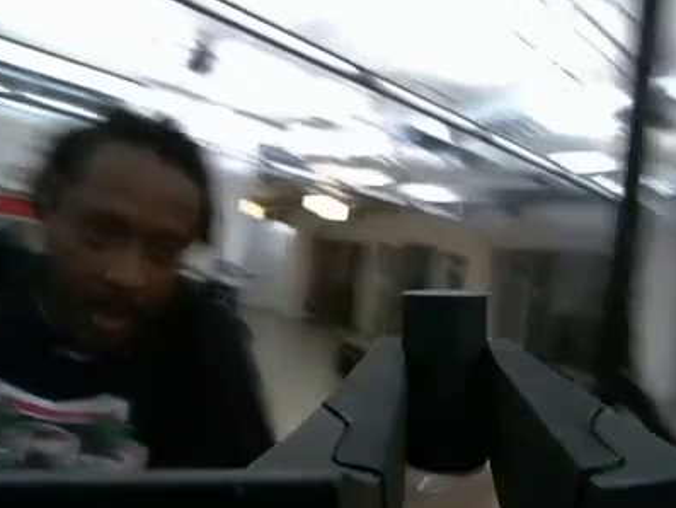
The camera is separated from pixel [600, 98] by 3.84 m.
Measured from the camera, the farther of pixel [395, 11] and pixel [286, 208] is pixel [286, 208].
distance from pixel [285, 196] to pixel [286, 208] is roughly 0.11 m
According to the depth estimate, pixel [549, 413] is 0.07 m from the camera.
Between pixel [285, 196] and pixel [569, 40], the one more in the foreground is pixel [569, 40].
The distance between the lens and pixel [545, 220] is 4.82 m.
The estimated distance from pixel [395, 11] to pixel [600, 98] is 1.63 m.
